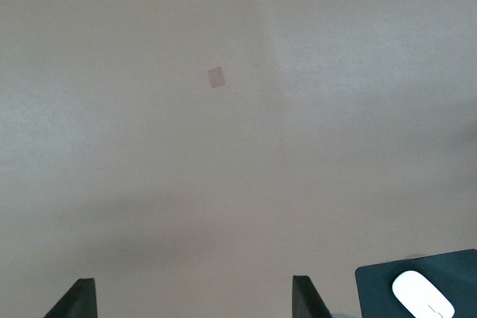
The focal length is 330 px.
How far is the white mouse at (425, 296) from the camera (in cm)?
53.7
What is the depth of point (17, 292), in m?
0.589
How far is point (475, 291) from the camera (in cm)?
54.8
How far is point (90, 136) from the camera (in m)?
0.556
